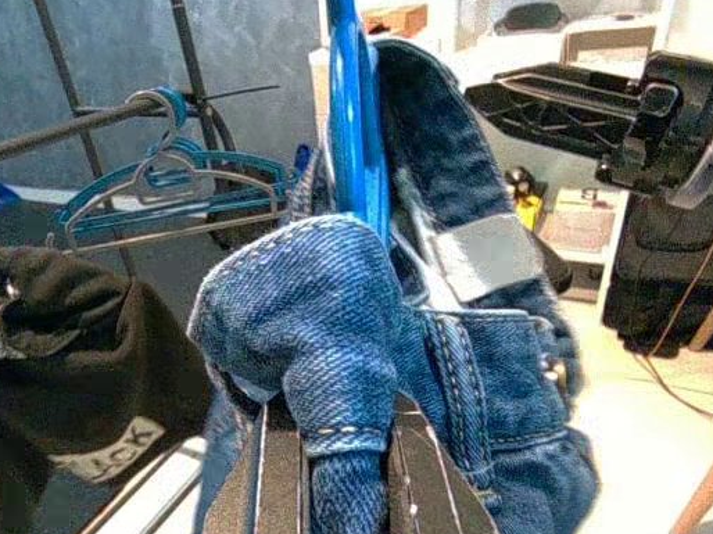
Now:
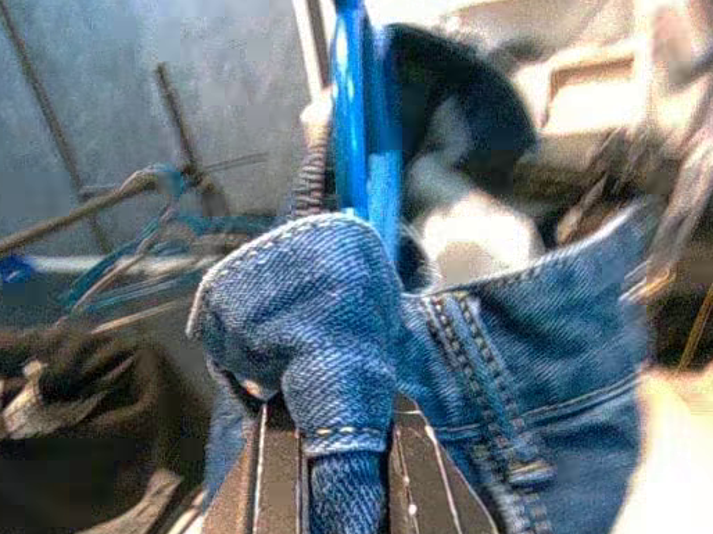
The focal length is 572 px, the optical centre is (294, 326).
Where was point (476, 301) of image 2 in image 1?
moved
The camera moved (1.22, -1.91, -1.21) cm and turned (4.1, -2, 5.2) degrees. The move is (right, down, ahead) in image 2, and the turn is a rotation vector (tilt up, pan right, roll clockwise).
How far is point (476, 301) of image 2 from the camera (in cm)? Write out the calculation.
In image 1: it moved, so can't triangulate
Estimated depth ≈ 13.2 cm
